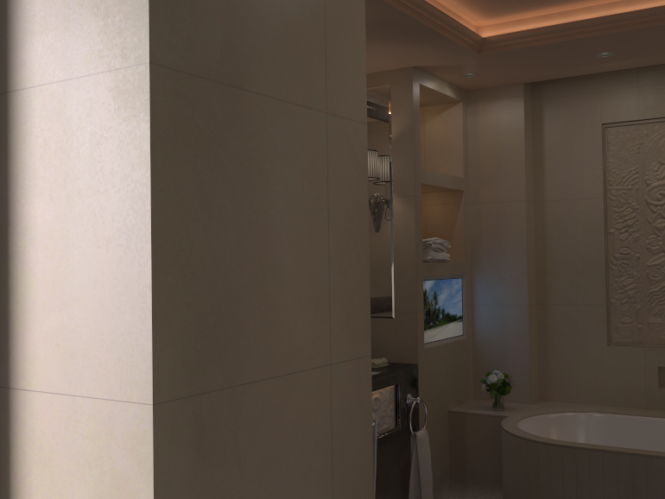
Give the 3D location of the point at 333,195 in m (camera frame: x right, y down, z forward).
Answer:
(0.00, -0.14, 1.95)

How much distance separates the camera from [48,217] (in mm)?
1584

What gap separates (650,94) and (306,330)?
133 inches

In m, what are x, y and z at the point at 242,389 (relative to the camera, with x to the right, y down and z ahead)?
(-0.19, 0.30, 1.63)

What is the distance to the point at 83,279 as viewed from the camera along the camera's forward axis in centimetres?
153

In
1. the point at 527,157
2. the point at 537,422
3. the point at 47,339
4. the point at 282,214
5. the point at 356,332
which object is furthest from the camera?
the point at 527,157

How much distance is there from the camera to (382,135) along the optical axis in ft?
14.2

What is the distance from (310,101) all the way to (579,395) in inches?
133

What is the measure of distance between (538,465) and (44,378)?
276 cm

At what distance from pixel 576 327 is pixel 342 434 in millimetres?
3033

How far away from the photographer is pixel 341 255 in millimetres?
1976

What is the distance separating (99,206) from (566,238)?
368cm

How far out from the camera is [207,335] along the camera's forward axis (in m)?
1.55

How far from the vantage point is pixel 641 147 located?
444cm

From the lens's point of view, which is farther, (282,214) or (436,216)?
(436,216)

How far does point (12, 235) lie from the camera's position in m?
1.65

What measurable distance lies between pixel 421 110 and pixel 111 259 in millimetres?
3720

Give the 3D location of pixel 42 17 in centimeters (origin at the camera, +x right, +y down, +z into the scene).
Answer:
(-60, -48, 160)

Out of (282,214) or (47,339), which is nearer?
(47,339)

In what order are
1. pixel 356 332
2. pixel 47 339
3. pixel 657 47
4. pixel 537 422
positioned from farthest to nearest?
pixel 537 422, pixel 657 47, pixel 356 332, pixel 47 339

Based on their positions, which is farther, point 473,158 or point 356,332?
point 473,158

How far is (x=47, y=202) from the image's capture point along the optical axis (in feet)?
5.21

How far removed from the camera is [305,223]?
1.84 meters
